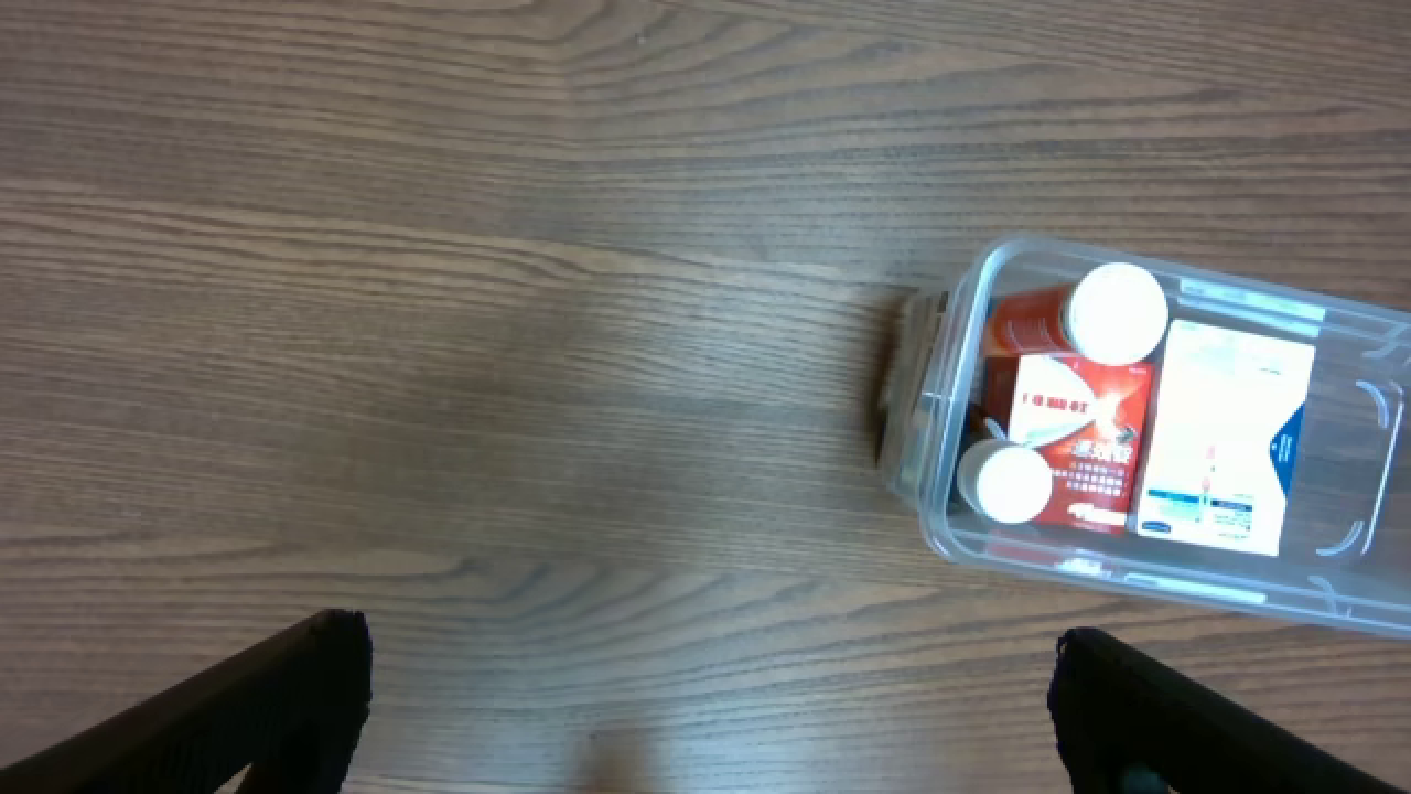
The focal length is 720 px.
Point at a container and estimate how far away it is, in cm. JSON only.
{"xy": [1359, 404], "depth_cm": 40.3}
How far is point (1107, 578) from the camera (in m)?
0.309
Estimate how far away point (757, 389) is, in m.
0.370
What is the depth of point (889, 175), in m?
0.369
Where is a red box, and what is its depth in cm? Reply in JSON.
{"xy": [1065, 400], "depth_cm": 34.6}
